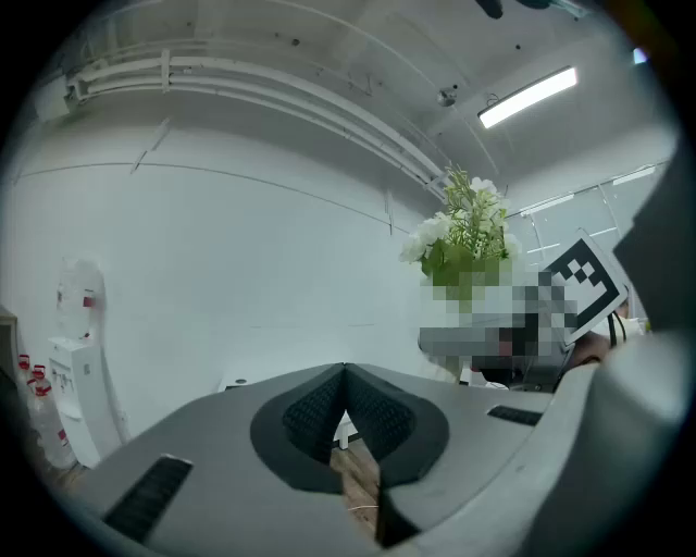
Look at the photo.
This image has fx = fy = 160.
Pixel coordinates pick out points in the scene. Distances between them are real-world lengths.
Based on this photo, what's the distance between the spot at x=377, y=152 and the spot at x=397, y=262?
1.42 metres.
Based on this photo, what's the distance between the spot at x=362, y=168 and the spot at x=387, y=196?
0.55 metres.
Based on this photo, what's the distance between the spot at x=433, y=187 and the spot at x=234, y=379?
3.35 metres.
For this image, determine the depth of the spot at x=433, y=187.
2.24 metres.
